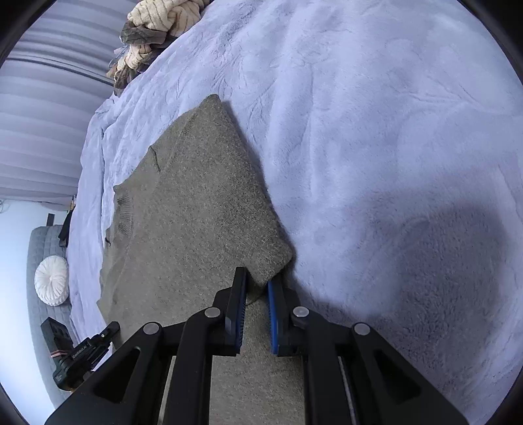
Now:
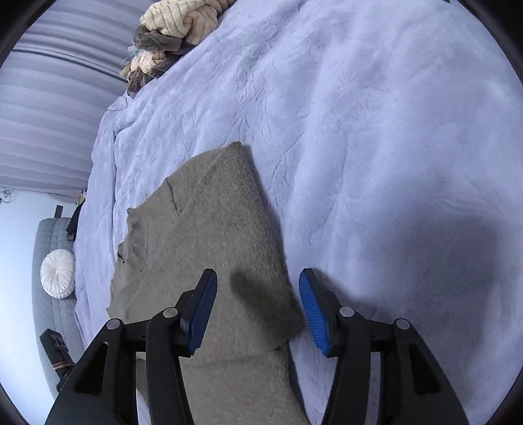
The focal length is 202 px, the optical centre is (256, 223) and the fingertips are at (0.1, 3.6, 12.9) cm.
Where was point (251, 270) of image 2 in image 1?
[233, 200]
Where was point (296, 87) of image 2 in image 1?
[268, 46]
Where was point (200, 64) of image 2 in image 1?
[183, 46]
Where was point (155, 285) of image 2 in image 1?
[138, 255]
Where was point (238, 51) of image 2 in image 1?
[217, 30]
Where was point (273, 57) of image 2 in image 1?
[248, 29]
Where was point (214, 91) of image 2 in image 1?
[196, 64]
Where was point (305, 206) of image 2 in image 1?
[281, 131]
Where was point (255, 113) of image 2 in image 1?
[233, 74]
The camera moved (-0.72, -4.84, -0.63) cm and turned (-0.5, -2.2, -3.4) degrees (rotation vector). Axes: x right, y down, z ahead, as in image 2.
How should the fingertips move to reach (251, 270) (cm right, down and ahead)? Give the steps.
Match in image 1: (233, 200)
Lens distortion: small
With the camera's turn undone = (233, 200) rotated by (0.5, 2.2, 3.4) degrees = (242, 197)
Disparity in y = 197 − 270 = -73 px
Pixels from centre = 197 − 223 = -26 px
Depth = (focal length × move down − pixels from centre × move ahead) / disparity = (202 × (-4.84) − (-26) × (-0.63)) / (-73) = (-977.68 − 16.38) / (-73) = -994.06 / (-73) = 13.6 cm
Right of the camera = (x − centre x) × depth / focal length = (251 − 256) × 13.6 / 202 = -0.3 cm
Down from the camera = (y − centre y) × depth / focal length = (270 − 223) × 13.6 / 202 = 3.2 cm
Offset = (right, down, depth) − fingertips = (-0.3, 3.2, 13.6) − (0.1, 3.6, 12.9) = (-0.4, -0.4, 0.7) cm
Between the fingers? maybe
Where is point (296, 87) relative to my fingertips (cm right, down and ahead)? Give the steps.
Match in image 1: (268, 46)
Lens distortion: too large to triangulate
Depth ≈ 12.6 cm
Right of the camera ≈ 3.0 cm
Down from the camera ≈ -10.3 cm
Offset = (right, down, depth) − fingertips = (3.0, -10.3, 12.6) − (0.1, 3.6, 12.9) = (2.9, -13.9, -0.3) cm
Between the fingers? no
